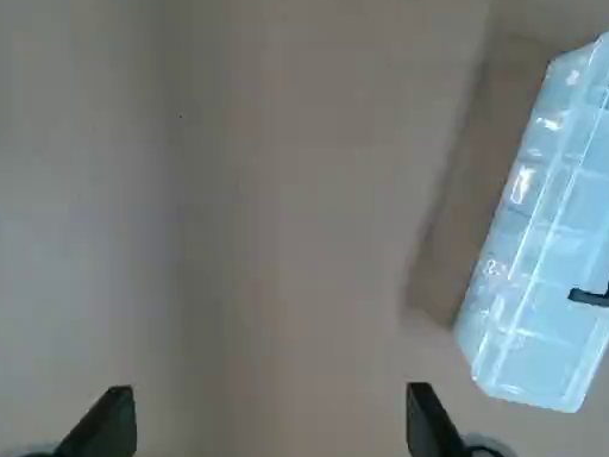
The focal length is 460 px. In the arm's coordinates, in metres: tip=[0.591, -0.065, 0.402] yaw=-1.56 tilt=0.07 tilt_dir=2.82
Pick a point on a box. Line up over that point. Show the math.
Box: at (576, 217)
Spot straight below the gripper: (301, 209)
Gap right in the picture ≈ 0.277 m
Gap up in the picture ≈ 0.003 m
Picture right, in the arm's axes = (cos(yaw), sin(yaw)) = (cos(-1.56), sin(-1.56)) = (0.011, -1.000)
Picture up, in the arm's axes = (-sin(yaw), cos(yaw)) = (1.000, 0.011)
Move = gap right · picture right + gap up · picture up = 0.277 · (0.011, -1.000) + 0.003 · (1.000, 0.011) = (0.006, -0.277) m
Goal = tip + move = (0.591, -0.065) + (0.006, -0.277) = (0.597, -0.342) m
Length of the move = √(0.006² + (-0.277)²) = 0.277 m
Lined up before the move (within 0.02 m)? 0.277 ≥ 0.02, so no
